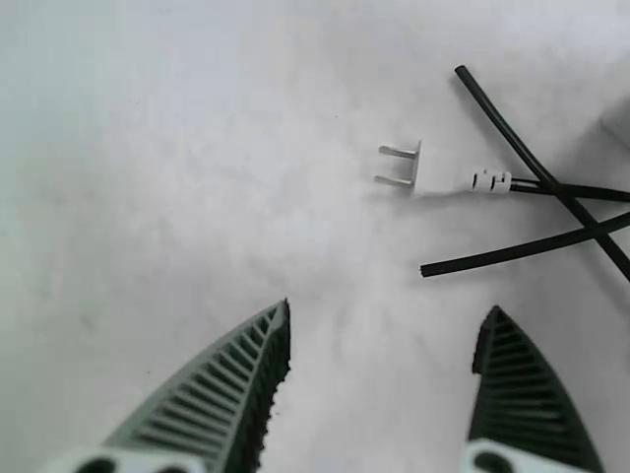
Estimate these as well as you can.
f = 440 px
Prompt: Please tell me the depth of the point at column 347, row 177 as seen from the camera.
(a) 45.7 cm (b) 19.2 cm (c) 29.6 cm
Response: (b) 19.2 cm

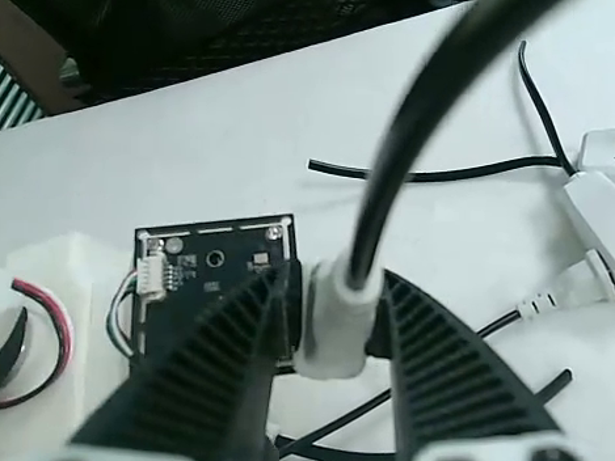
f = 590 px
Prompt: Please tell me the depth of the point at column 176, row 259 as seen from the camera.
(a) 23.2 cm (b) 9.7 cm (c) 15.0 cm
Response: (c) 15.0 cm

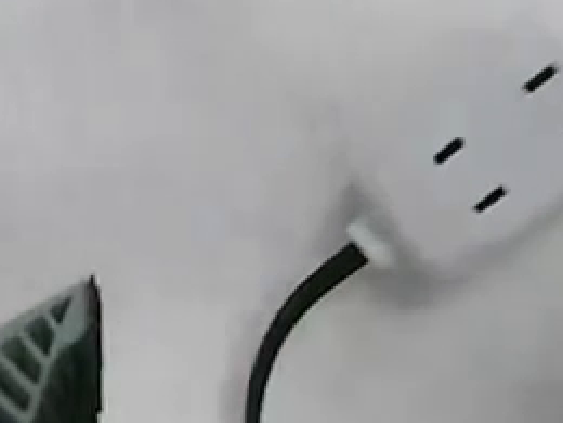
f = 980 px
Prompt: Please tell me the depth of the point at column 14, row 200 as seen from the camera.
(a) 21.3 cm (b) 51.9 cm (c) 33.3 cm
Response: (a) 21.3 cm

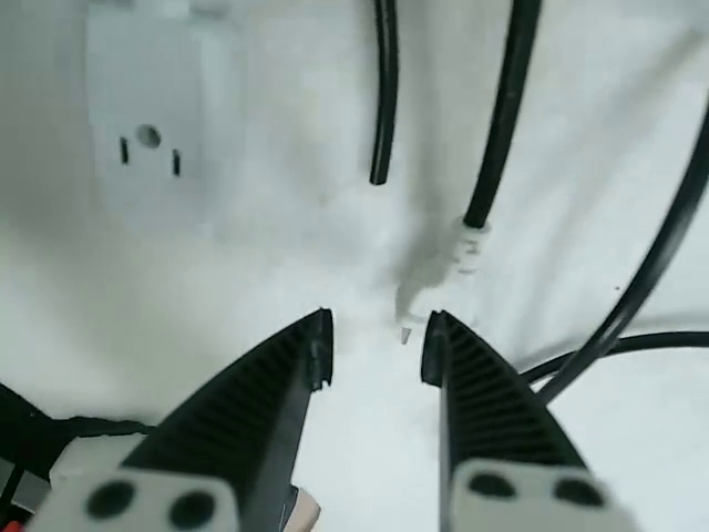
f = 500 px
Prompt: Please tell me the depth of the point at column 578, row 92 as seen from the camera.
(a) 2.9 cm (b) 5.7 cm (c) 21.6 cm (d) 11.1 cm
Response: (d) 11.1 cm

